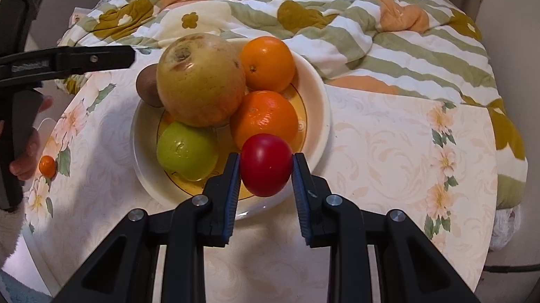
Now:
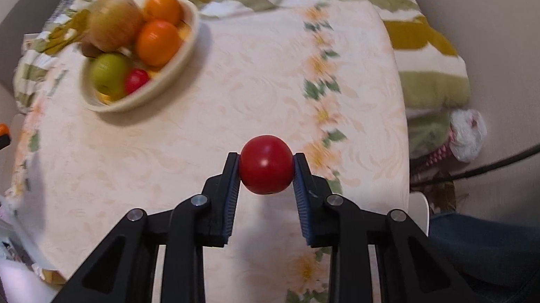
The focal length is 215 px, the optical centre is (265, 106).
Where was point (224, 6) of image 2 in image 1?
[315, 45]
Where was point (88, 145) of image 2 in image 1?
hidden
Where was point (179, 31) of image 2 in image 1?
[290, 103]
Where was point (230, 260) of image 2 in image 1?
out of view
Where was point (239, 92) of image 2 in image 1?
hidden
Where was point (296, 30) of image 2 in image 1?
[425, 142]
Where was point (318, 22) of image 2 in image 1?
[444, 131]
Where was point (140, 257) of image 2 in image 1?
on the gripper
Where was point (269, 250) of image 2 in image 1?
out of view
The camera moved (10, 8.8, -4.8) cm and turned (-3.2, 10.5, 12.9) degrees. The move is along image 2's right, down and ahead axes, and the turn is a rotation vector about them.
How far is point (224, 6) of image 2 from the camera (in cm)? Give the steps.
In image 1: (315, 45)
Lens distortion: too large to triangulate
Estimated depth ≈ 50.4 cm
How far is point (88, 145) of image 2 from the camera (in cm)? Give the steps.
In image 1: hidden, so can't triangulate
Estimated depth ≈ 20.2 cm
